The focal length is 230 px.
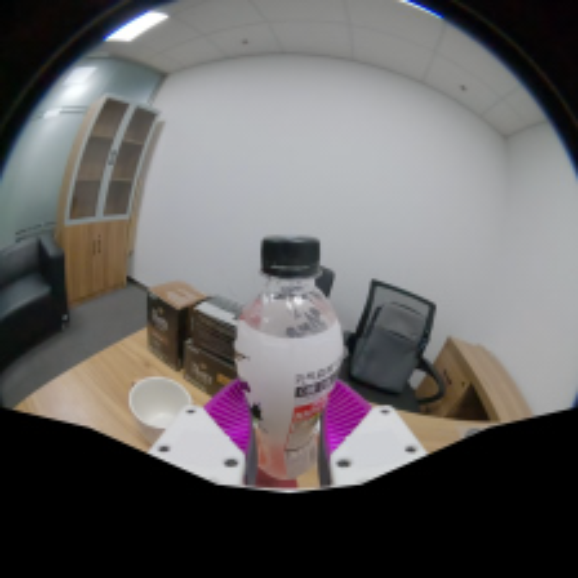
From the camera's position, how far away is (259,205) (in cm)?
153.9

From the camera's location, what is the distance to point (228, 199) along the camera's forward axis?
1.586 m

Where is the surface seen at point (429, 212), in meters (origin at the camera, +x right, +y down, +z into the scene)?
(0.955, -0.513, 1.256)

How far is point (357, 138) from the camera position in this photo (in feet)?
4.103

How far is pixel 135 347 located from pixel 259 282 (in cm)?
129.5

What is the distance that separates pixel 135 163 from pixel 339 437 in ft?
7.896

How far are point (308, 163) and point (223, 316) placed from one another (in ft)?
4.609

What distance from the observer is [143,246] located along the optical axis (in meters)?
1.908

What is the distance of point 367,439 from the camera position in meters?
0.073

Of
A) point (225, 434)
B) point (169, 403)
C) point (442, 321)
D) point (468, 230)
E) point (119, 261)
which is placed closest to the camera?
point (225, 434)

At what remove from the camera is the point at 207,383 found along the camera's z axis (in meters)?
0.357

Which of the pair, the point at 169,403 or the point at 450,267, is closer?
the point at 169,403

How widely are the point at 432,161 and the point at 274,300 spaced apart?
1.712 meters

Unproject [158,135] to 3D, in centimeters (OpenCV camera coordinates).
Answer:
(-132.1, -154.3, 156.8)

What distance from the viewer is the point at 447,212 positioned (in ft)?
3.982

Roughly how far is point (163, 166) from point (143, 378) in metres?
2.075

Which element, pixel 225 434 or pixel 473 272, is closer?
pixel 225 434

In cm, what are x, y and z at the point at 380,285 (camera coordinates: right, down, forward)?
(48.6, -1.7, 113.8)

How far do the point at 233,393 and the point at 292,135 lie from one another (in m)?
1.694

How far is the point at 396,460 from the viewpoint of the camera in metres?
0.056

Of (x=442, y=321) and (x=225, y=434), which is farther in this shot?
(x=442, y=321)

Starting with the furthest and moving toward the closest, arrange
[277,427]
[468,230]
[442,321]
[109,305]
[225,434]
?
[109,305] → [442,321] → [468,230] → [277,427] → [225,434]

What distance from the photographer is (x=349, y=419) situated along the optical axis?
9.2 cm
